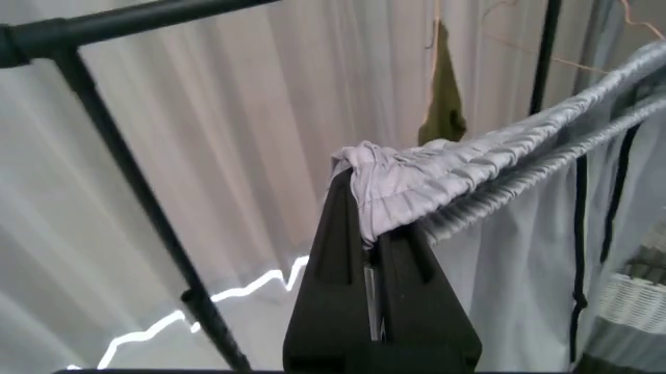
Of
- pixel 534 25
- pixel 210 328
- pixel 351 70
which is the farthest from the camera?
pixel 534 25

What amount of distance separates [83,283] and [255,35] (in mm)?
1031

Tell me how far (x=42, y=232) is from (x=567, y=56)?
225.5 centimetres

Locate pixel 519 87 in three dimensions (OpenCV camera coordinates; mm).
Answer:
(910, -474, 1595)

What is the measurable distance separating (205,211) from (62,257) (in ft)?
1.534

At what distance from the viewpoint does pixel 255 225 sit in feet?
4.413

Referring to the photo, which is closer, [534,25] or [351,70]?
[351,70]

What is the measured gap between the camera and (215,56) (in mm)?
1018

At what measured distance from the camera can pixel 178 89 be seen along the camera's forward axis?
102.2 cm

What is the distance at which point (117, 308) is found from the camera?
1261mm

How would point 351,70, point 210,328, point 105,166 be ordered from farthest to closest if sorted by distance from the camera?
point 351,70 → point 105,166 → point 210,328

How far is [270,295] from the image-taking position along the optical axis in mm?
1427

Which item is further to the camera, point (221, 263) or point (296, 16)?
point (221, 263)

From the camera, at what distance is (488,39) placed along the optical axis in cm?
139.1

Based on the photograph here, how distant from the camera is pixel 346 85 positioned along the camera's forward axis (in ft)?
3.981

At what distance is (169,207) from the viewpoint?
117.0 centimetres

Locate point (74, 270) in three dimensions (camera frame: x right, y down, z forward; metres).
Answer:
(-0.866, 0.286, 1.133)

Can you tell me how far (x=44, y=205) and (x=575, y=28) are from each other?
7.189ft

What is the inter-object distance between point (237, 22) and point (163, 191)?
60.0cm

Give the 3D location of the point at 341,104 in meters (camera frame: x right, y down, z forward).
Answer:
(0.046, -0.304, 1.244)

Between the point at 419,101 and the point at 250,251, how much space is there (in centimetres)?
93.8

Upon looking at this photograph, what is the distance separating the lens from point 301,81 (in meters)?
1.149
